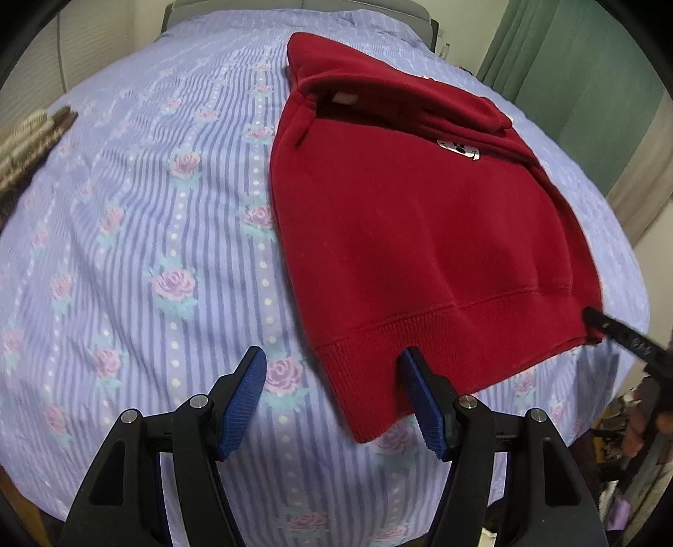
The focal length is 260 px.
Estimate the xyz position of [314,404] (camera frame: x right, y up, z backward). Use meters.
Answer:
(-0.008, -0.052, -0.106)

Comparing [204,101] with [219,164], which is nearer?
[219,164]

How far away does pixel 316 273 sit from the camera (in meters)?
0.116

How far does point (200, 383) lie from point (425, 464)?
0.115 meters

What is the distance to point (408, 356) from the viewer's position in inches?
4.01

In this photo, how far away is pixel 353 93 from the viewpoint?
0.165 metres

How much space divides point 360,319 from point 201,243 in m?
0.091

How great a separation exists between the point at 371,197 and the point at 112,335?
6.46 inches

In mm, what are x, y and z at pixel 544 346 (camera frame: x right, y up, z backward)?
(151, -43, -135)

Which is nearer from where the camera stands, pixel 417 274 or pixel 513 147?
pixel 417 274

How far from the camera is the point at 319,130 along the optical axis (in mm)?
166

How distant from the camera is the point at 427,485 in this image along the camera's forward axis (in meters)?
0.097

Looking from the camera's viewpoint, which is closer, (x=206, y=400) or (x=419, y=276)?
(x=206, y=400)

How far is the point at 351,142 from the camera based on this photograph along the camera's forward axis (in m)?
0.165

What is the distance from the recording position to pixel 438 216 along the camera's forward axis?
0.501ft

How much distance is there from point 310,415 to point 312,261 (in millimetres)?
69

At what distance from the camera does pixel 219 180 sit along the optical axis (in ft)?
0.463

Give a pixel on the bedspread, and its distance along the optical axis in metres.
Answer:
(138,235), 0.117 metres
